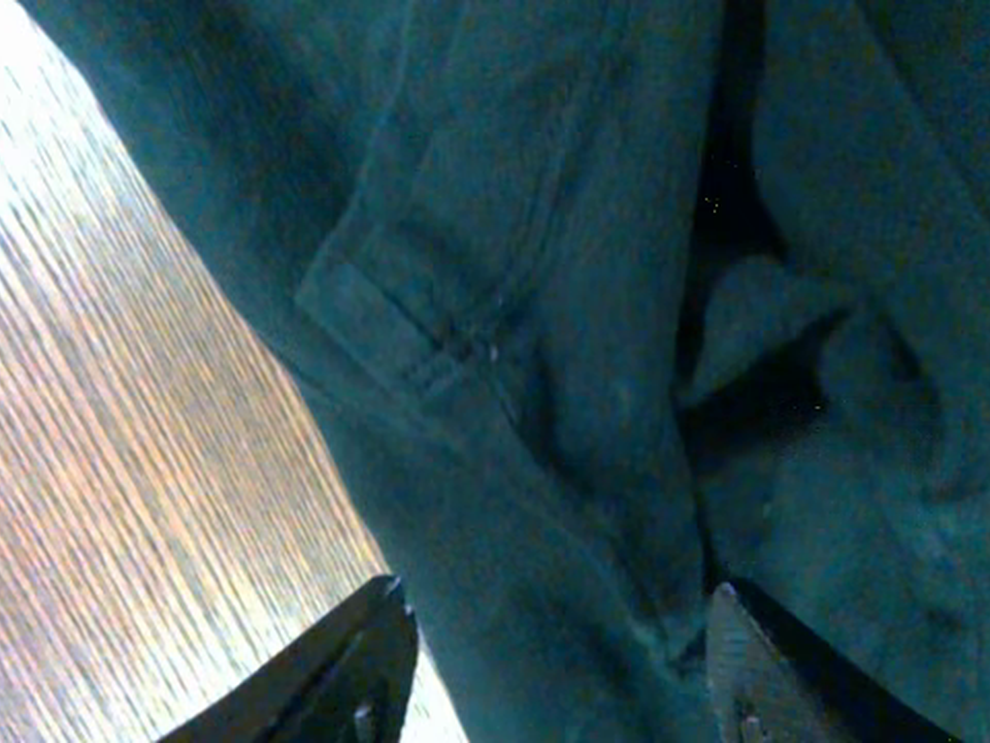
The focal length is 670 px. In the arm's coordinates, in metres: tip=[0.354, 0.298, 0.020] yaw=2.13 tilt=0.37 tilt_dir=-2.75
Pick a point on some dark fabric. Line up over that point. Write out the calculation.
Dark fabric: at (745, 265)
Where the gripper would land: (551, 565)
Offset right in the picture ≈ 0.032 m
Offset up in the picture ≈ 0.051 m
Picture right, in the arm's axes = (cos(yaw), sin(yaw)) = (cos(2.13), sin(2.13)) = (-0.531, 0.848)
Picture up, in the arm's axes = (-sin(yaw), cos(yaw)) = (-0.848, -0.531)
Move = offset right × picture right + offset up × picture up = 0.032 × (-0.531, 0.848) + 0.051 × (-0.848, -0.531) = (-0.060, 0.000) m
New position = tip + move = (0.354, 0.298) + (-0.060, 0.000) = (0.294, 0.298) m
Length of the move = √((-0.060)² + 0.000²) = 0.060 m
Lined up before moving (within 0.02 m)? 0.060 ≥ 0.02, so no
